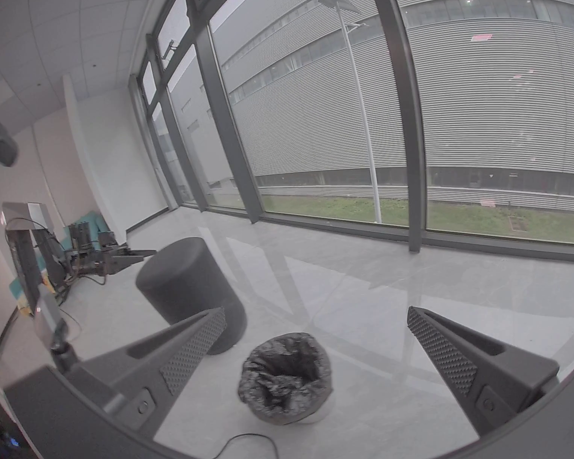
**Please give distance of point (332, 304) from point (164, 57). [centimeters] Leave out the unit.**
317

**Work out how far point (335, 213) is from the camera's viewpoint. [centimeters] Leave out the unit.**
136

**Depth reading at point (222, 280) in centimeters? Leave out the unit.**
78

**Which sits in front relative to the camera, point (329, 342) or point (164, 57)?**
point (329, 342)

